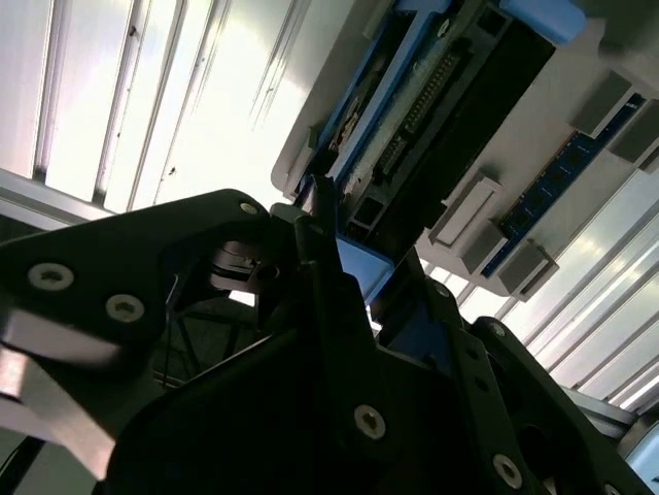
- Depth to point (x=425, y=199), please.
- ~11 cm
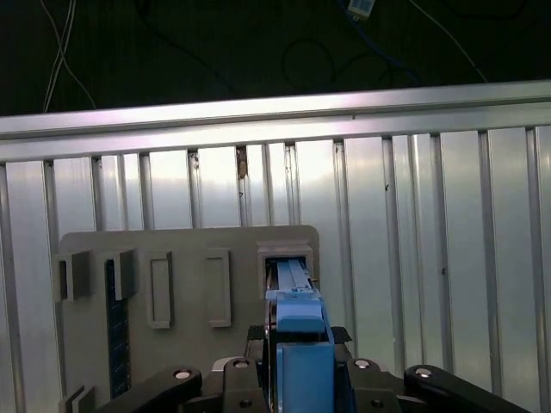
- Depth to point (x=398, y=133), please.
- ~28 cm
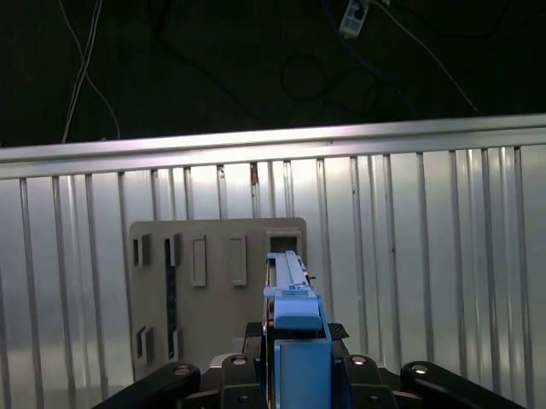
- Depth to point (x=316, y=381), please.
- ~12 cm
